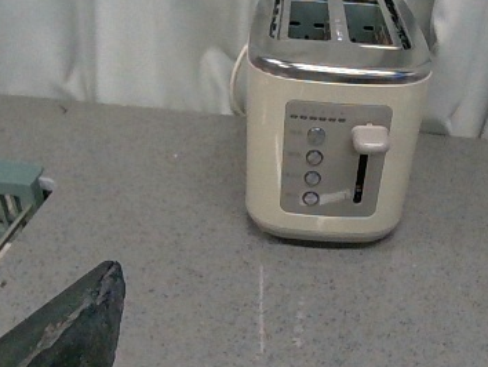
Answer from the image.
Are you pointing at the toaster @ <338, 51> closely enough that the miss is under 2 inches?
nope
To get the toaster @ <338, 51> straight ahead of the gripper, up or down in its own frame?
down
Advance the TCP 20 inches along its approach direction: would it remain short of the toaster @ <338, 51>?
nope
